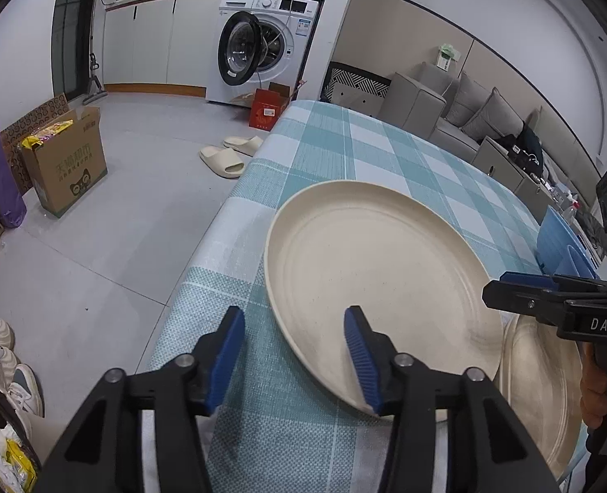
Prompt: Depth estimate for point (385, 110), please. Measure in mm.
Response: About 1661 mm

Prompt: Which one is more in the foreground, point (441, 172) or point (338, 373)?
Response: Point (338, 373)

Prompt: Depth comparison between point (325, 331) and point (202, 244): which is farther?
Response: Point (202, 244)

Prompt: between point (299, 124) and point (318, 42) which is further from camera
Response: Point (318, 42)

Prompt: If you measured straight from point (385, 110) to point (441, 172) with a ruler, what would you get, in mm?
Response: About 1608 mm

